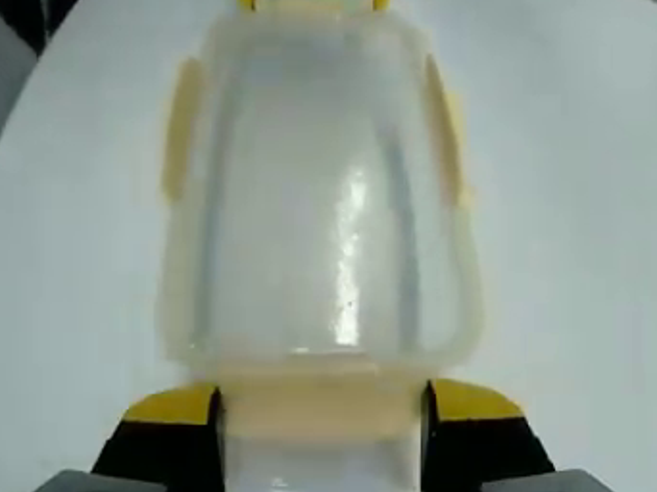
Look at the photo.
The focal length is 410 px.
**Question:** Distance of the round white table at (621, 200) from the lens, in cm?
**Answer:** 25cm.

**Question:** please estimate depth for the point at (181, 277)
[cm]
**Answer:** 19cm.

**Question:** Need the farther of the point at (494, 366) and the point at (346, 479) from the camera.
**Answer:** The point at (494, 366).

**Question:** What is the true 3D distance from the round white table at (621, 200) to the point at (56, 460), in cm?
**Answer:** 39cm.

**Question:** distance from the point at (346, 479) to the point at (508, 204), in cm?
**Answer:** 18cm.

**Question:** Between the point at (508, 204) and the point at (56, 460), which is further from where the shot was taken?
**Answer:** The point at (508, 204).

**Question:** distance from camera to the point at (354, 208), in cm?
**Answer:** 20cm.

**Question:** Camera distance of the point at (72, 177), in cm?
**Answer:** 21cm.

